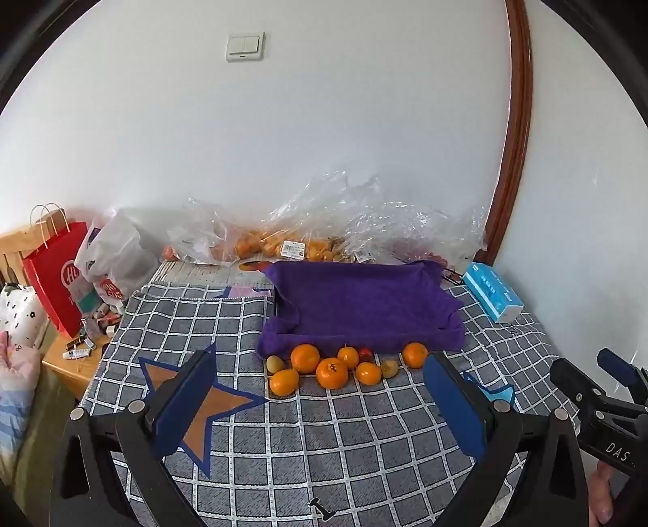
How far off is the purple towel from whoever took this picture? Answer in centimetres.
44.7 cm
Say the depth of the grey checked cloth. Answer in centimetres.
22.8 cm
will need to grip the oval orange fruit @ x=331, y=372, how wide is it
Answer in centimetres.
4.1 cm
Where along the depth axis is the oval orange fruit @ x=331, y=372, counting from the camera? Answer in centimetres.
29.8 cm
